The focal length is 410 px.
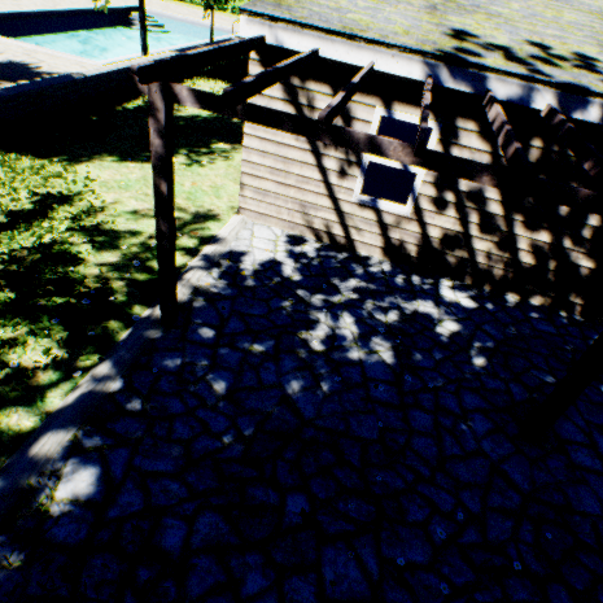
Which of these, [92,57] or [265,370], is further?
[92,57]

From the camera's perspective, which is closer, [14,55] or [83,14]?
[14,55]

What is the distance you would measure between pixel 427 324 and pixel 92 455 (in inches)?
188

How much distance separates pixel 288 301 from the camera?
6370mm

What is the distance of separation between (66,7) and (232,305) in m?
25.6

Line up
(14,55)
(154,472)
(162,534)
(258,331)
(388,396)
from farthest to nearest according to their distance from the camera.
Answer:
(14,55) > (258,331) > (388,396) > (154,472) > (162,534)

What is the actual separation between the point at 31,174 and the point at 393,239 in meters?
6.95

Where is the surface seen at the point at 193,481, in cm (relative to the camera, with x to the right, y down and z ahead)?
(-103, 173, 411)

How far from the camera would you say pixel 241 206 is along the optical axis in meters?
7.90

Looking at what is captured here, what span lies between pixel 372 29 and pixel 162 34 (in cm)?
2677

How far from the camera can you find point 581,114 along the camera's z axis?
5.28 metres

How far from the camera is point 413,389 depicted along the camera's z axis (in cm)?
544

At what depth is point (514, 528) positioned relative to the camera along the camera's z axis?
427 cm

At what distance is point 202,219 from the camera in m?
7.77

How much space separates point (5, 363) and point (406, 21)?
7.09 m

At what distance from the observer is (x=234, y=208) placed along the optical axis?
27.2ft

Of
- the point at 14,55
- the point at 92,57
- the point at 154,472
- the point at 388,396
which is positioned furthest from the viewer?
the point at 92,57

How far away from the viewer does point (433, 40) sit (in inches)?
220

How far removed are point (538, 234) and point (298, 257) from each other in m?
4.01

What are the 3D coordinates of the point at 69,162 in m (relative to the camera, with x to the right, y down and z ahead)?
(-4.84, -2.91, 8.62)

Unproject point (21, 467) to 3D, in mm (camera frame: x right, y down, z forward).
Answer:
(-2541, 1498, 3893)

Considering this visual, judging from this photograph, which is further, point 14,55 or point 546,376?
point 14,55

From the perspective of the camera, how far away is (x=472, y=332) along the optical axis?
653 centimetres
